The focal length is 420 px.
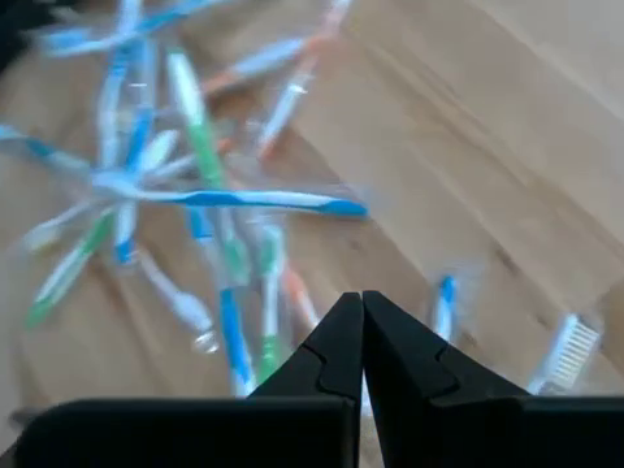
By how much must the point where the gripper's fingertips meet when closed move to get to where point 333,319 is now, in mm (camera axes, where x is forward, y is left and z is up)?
(-24, 10, 1)

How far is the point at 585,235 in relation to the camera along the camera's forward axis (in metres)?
0.213

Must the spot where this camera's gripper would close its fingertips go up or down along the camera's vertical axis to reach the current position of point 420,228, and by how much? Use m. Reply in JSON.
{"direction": "up", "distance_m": 0.022}

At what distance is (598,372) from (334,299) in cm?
14.0

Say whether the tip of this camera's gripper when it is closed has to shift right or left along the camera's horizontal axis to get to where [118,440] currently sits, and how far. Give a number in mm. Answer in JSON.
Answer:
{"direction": "left", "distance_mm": 30}

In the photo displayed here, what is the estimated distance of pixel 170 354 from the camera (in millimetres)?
287

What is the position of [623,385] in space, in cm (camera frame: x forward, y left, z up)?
(19.4, -14.9, -7.3)

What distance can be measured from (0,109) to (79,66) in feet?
0.332

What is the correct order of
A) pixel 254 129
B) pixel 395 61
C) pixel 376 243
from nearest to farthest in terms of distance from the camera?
pixel 376 243 → pixel 395 61 → pixel 254 129

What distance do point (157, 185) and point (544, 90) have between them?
9.80 inches

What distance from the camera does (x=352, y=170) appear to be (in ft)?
0.877

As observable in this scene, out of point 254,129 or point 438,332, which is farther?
point 254,129

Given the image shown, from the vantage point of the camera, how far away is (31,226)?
36.1 centimetres

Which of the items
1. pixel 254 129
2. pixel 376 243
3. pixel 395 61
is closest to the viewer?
pixel 376 243

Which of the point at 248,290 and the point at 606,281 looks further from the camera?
the point at 248,290

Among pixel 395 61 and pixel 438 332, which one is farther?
pixel 395 61

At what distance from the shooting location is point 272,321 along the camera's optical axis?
25.4 centimetres

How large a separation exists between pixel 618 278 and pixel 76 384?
354mm

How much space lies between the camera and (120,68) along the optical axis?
334mm

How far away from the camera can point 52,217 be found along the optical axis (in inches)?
13.75

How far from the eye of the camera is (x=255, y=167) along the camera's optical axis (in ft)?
0.941

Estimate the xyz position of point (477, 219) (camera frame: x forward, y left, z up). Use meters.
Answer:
(0.234, -0.094, 0.008)

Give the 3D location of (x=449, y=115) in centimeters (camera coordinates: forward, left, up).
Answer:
(25.2, -8.4, 7.2)

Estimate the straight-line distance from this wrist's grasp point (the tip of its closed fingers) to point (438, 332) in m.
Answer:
0.133

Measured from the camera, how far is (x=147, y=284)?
0.305 metres

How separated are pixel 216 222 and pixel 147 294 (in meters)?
0.079

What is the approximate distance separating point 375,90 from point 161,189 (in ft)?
0.512
